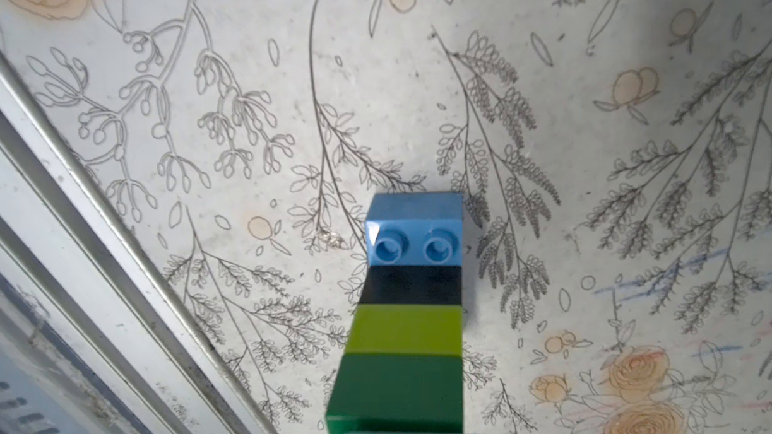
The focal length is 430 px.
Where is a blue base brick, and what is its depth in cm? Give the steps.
Pixel: (415, 235)
Opposite edges: (364, 229), (463, 229)
Span in the image = 463 - 364 = 99 px
Real span ≈ 3.1 cm
Depth = focal length × real span / span in the image = 430 × 3.1 / 99 = 13.5 cm
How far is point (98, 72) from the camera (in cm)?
13.4
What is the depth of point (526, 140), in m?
0.141
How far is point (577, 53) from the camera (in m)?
0.128
